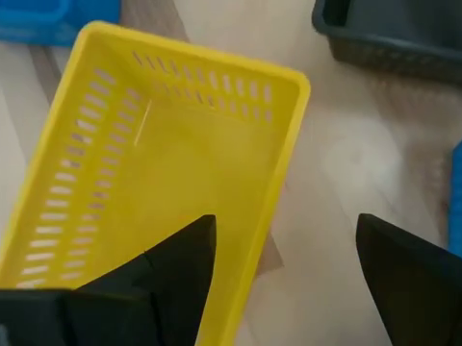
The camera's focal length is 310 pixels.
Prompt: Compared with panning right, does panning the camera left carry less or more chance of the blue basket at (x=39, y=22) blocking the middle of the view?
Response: More

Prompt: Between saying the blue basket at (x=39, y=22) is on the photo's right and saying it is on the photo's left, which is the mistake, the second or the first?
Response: The first

